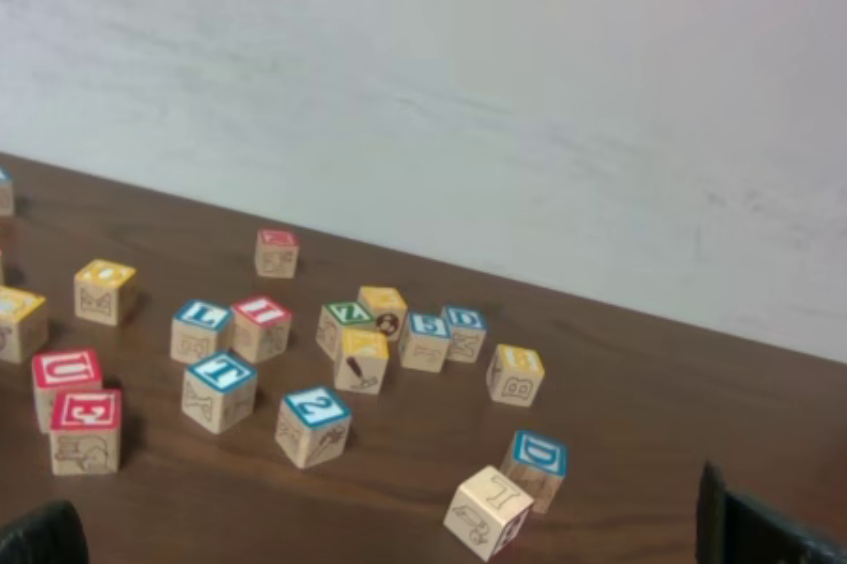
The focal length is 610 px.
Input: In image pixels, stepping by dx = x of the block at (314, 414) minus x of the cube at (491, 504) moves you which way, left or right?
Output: left
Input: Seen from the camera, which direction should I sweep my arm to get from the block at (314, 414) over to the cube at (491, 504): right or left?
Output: right
